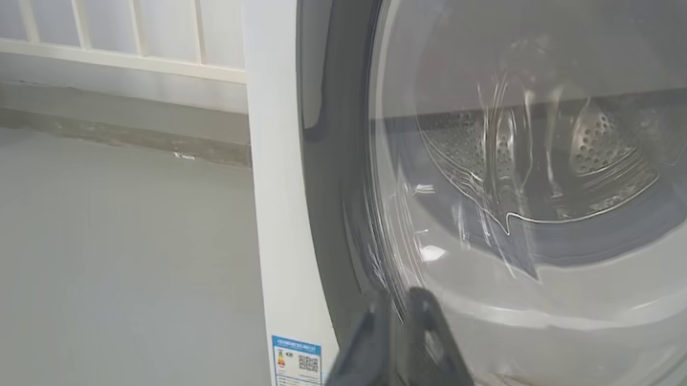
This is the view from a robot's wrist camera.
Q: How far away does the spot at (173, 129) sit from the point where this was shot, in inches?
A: ~54.8 inches
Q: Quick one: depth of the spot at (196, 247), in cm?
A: ~100.4 centimeters
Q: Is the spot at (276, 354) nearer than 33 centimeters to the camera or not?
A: No
